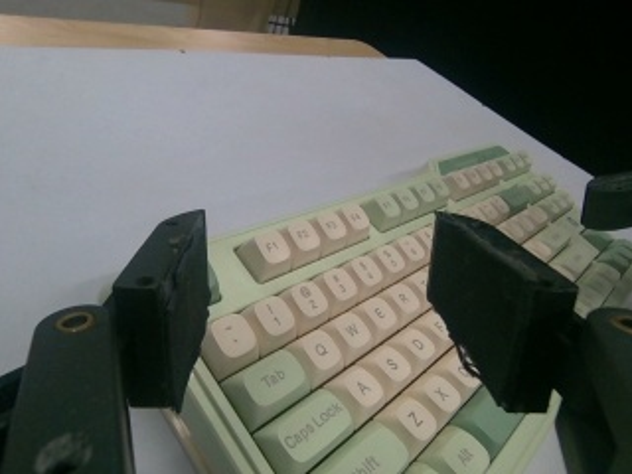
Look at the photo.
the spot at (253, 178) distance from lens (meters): 0.275
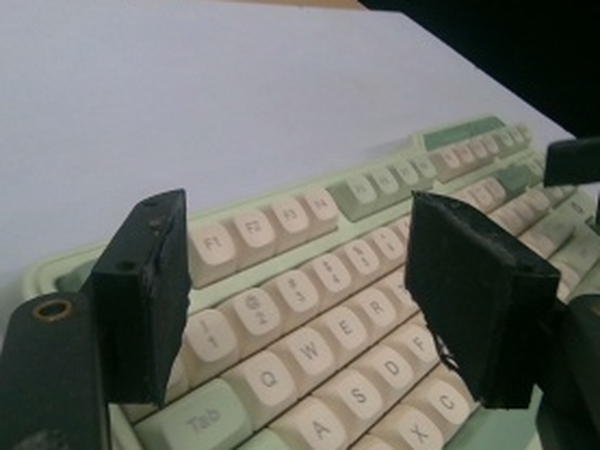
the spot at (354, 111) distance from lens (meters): 0.358
